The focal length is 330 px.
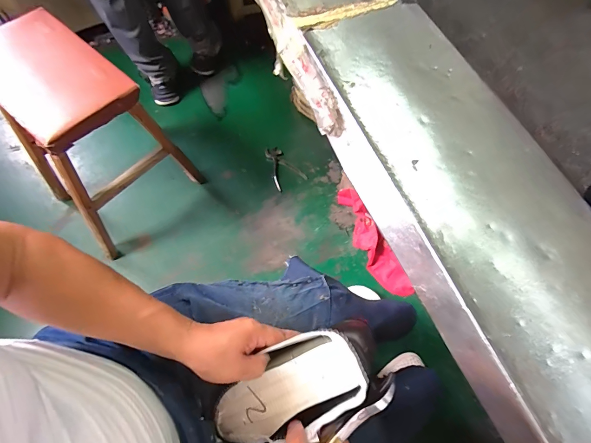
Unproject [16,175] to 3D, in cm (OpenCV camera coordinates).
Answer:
(-99.5, -16.5, 117.9)

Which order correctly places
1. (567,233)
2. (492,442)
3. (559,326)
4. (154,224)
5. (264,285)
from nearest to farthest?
(559,326) → (567,233) → (264,285) → (492,442) → (154,224)

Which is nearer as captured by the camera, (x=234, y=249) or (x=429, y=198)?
(x=429, y=198)

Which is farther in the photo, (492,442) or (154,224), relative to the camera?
(154,224)

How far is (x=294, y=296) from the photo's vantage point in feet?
1.682

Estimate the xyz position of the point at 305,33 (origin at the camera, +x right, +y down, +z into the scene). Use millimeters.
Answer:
(15, -297, 523)

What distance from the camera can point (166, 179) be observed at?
1093 mm

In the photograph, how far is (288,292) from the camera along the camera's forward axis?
0.519m

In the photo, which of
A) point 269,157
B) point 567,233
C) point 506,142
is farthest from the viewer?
point 269,157

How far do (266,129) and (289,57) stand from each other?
76.8cm

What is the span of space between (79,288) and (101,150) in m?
1.009

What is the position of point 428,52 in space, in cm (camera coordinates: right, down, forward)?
(20.6, -26.2, 51.2)

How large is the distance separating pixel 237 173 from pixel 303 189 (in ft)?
0.802

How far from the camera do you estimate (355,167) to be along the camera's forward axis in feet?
1.495

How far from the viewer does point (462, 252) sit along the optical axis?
38.7 centimetres

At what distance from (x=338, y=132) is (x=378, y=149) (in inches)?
2.59

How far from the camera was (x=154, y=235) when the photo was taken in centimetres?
107.9

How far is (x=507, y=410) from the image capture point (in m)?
0.331

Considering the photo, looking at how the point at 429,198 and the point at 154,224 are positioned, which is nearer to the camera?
the point at 429,198

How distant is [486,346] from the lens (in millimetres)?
342

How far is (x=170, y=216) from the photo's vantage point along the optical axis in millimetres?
1104

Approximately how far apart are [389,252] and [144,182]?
824mm

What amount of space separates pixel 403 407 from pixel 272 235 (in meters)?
0.697
